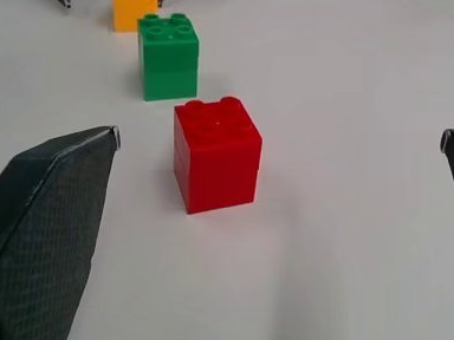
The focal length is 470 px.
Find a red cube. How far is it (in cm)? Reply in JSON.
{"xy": [218, 139], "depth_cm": 19.6}
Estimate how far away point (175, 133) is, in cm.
21.4
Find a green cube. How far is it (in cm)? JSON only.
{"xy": [168, 41], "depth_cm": 26.2}
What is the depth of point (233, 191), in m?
0.210
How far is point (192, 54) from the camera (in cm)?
26.9
